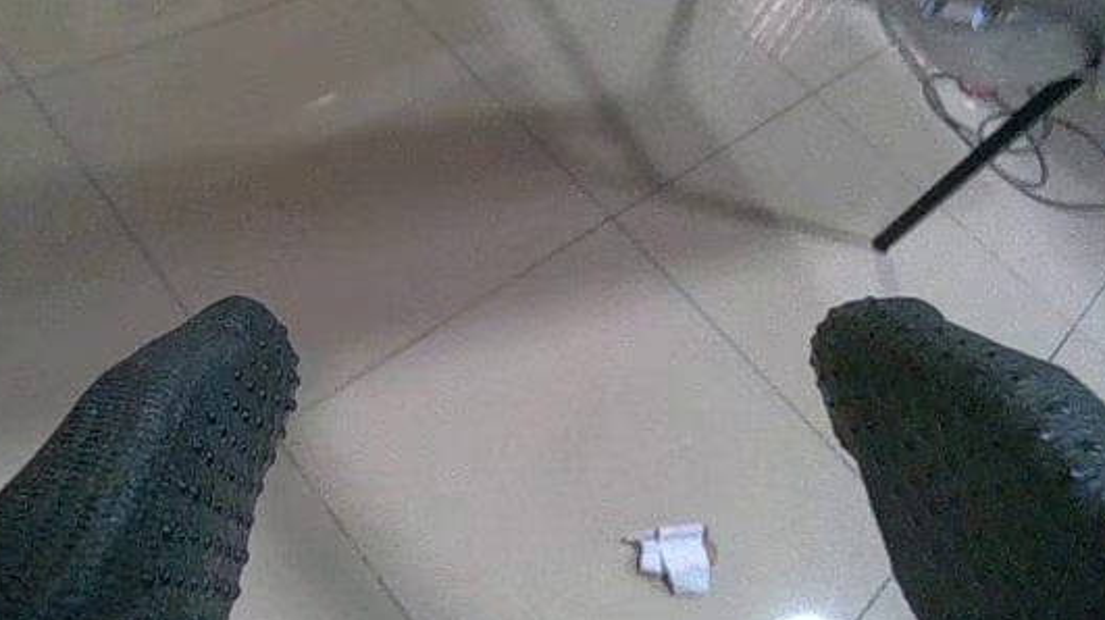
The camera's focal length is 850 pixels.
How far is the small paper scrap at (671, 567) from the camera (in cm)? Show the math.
Physical size ≈ 6.3 cm
Edge pixels: (665, 526), (676, 594)
Size in the image = sqrt((676 - 665)^2 + (594 - 526)^2) = 69 px
Distance = focal length * physical size / size in the image = 850 * 6.3 / 69 = 77.6 cm
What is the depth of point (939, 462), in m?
0.08
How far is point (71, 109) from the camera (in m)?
0.92
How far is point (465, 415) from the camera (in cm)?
85.5
